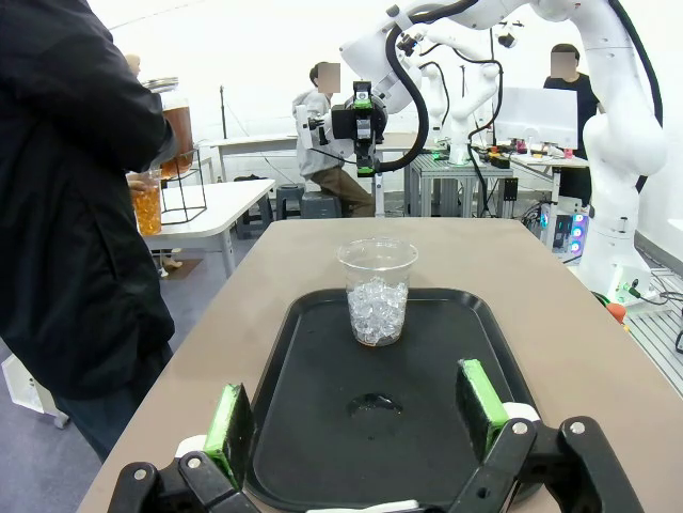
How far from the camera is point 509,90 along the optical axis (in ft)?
6.999

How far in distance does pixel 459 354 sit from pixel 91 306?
44.2 centimetres

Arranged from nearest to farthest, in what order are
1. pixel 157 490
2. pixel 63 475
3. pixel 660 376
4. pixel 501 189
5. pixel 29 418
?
pixel 157 490, pixel 660 376, pixel 63 475, pixel 29 418, pixel 501 189

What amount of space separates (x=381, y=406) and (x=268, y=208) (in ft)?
10.180

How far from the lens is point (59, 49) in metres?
0.284

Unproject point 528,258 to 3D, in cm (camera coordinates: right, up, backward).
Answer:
(34.6, 0.8, -66.2)

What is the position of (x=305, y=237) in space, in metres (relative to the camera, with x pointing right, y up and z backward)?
(-0.076, 0.052, -0.800)

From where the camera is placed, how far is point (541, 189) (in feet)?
8.591

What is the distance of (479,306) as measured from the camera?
496 mm

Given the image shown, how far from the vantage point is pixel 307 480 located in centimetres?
27.8

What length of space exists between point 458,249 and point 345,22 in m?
3.222

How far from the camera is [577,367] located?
37.6 centimetres

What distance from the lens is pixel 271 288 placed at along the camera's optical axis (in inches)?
23.55

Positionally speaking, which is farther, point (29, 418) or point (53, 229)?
point (29, 418)

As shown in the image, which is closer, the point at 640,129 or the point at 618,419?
the point at 618,419

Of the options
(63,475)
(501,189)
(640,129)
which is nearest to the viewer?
(640,129)

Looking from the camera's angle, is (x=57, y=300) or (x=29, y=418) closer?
(x=57, y=300)

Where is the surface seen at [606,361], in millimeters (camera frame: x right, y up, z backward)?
(315, -118, -375)

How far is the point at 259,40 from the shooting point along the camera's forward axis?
3152mm

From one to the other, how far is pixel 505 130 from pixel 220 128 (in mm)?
2625

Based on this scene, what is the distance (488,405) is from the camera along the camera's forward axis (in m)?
0.105

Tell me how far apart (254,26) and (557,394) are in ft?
12.357

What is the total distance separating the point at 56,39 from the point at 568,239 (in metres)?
2.940
